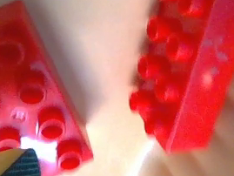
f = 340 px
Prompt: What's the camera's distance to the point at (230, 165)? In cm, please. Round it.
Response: 13 centimetres or so.

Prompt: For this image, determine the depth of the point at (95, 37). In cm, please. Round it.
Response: 13 centimetres.

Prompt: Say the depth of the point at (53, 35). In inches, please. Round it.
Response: That's 5 inches.

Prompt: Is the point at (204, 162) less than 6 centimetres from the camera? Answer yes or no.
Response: No.

